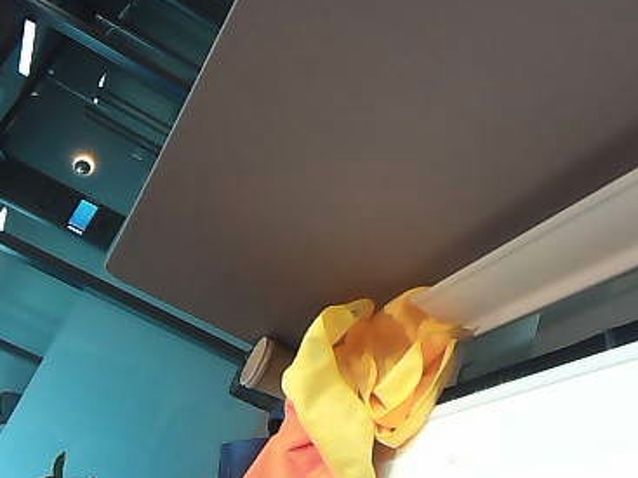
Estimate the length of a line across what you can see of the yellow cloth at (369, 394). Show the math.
True span ≈ 13.7 cm
Opposite edges: (300, 352), (421, 427)
Apparent span = √((421 − 300)² + (427 − 352)²) = 142 px
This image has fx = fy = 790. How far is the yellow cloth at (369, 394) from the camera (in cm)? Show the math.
Distance from the camera = focal length × true span / apparent span = 790 × 13.7 / 142 = 76.2 cm
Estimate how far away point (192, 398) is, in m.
3.055
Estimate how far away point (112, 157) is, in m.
5.033
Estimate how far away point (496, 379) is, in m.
0.671
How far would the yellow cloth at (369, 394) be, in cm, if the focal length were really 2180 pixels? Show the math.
Distance from the camera = focal length × true span / apparent span = 2180 × 13.7 / 142 = 210.3 cm
